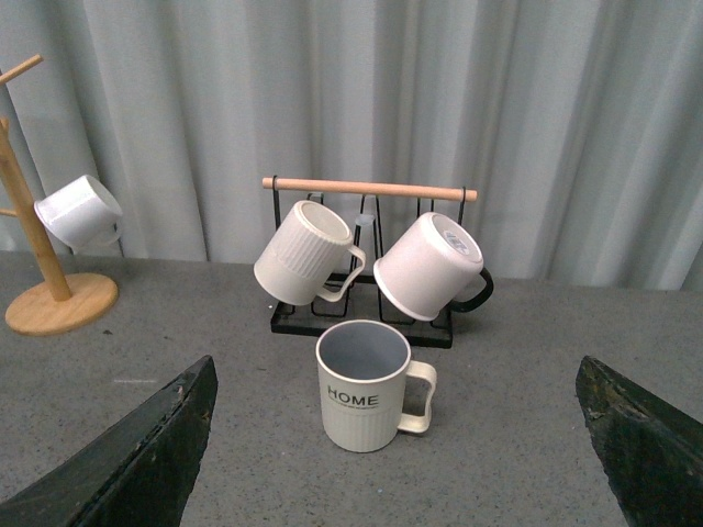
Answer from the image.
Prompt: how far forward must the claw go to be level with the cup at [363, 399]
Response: The cup at [363, 399]: 184 mm.

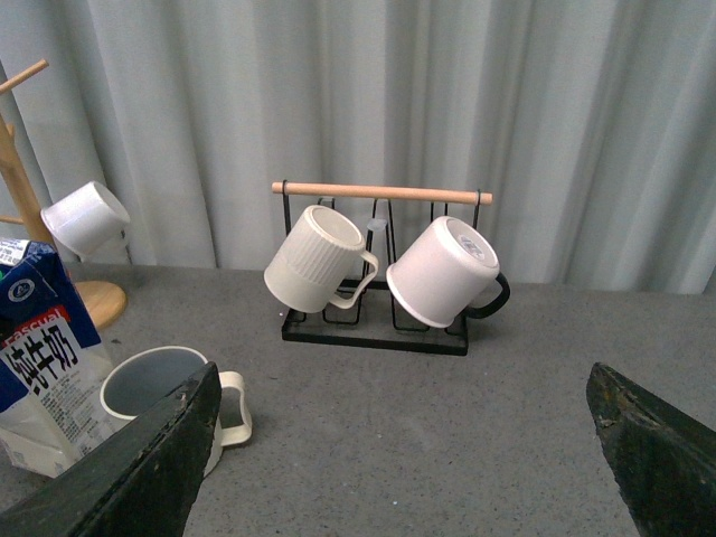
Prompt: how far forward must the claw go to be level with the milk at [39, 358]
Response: The milk at [39, 358]: 161 mm.

